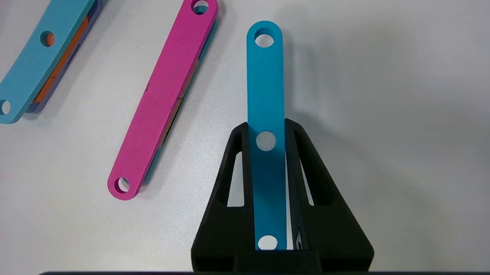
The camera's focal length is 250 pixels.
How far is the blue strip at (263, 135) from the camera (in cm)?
12.5
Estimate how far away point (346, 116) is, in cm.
14.2
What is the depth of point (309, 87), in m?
0.14
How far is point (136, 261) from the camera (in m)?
0.16
